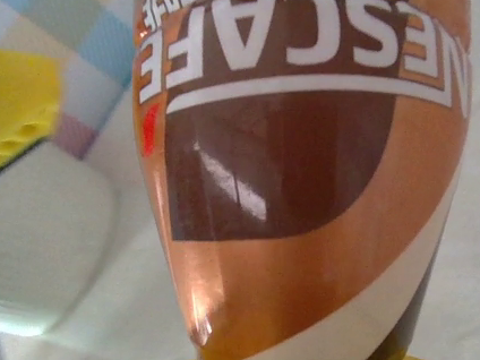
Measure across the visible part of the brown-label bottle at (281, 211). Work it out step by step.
True span ≈ 4.1 cm
Endpoints: (155, 211), (446, 211)
Apparent span = 446 − 155 = 291 px
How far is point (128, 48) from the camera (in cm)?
73.9
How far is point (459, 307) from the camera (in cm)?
24.1
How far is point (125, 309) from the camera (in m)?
0.438
